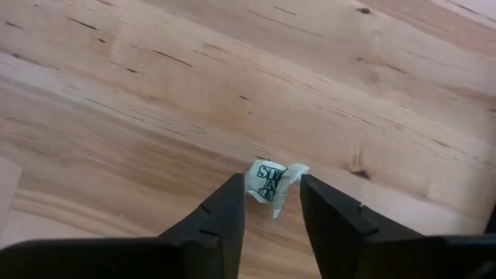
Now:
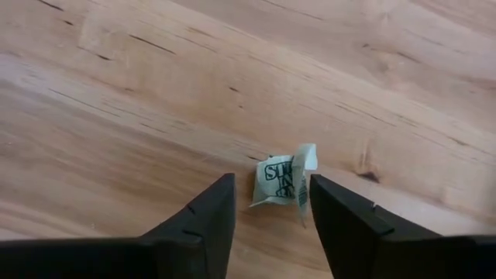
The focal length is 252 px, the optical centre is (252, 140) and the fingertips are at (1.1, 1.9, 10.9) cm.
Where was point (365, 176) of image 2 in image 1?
[358, 173]
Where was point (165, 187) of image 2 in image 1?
[184, 182]
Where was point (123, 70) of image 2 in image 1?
[148, 81]
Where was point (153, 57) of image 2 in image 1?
[173, 70]
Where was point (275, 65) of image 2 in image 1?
[280, 76]
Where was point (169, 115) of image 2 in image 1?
[188, 120]
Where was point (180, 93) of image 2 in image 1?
[197, 101]
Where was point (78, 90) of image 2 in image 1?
[110, 98]
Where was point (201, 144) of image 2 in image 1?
[215, 145]
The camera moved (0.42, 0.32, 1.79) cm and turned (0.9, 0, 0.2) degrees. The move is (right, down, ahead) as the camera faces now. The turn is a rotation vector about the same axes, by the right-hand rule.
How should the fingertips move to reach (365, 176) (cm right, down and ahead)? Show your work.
Match in image 1: (358, 173)
Lens distortion: small
With the camera's turn undone = (358, 173) rotated by (-0.9, 0, -0.2) degrees = (358, 177)
Shift in x = 358 - 365 = -7 px, too small to triangulate
Depth by eye ≈ 12.9 cm
Right of the camera = (x - centre x) × depth / focal length = (365 - 252) × 12.9 / 252 = 5.8 cm
Down from the camera = (y - centre y) × depth / focal length = (176 - 140) × 12.9 / 252 = 1.8 cm
From the fingertips = (right, down, depth) - fingertips = (5.8, 1.8, 12.9) - (1.1, 1.9, 10.9) = (4.7, -0.1, 2.0) cm
Is that point where the fingertips would close? no
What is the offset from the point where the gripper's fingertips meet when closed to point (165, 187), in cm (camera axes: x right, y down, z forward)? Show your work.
Match in image 1: (184, 182)
Lens distortion: small
With the camera's turn undone = (184, 182) rotated by (-0.9, 0, -0.2) degrees = (184, 186)
Shift in x = 184 - 165 = 19 px
Pixels from centre = 184 - 252 = -68 px
Depth = (focal length × move right - pixels from centre × move ahead) / shift = (252 × 0.42 - (-68) × 1.79) / 19 = (105.84 - (-121.72)) / 19 = 227.56 / 19 = 12.0 cm
Right of the camera = (x - centre x) × depth / focal length = (165 - 252) × 12.0 / 252 = -4.1 cm
Down from the camera = (y - centre y) × depth / focal length = (187 - 140) × 12.0 / 252 = 2.2 cm
From the fingertips = (right, down, depth) - fingertips = (-4.1, 2.2, 12.0) - (1.1, 1.9, 10.9) = (-5.2, 0.3, 1.1) cm
Is that point where the fingertips would close? no
